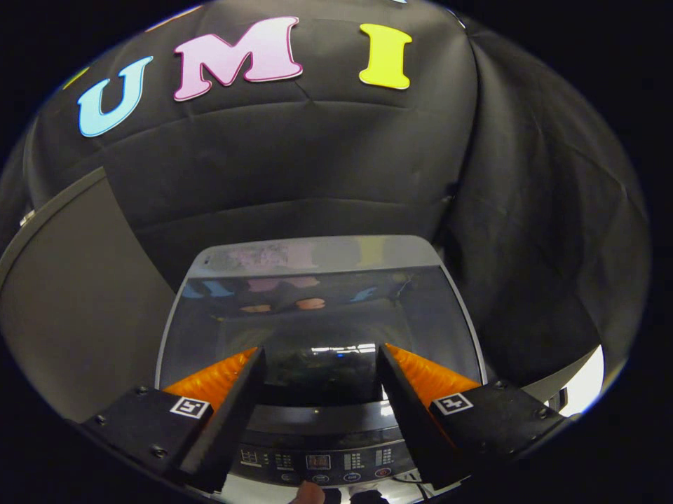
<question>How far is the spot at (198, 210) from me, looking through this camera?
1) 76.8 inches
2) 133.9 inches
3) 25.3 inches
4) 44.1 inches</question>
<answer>3)</answer>
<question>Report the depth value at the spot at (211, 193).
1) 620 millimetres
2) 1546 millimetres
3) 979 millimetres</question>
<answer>1)</answer>
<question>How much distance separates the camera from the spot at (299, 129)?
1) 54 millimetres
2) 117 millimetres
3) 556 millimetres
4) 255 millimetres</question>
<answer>3)</answer>
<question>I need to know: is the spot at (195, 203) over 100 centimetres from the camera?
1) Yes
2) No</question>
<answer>2)</answer>
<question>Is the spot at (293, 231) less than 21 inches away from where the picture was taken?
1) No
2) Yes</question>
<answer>1)</answer>
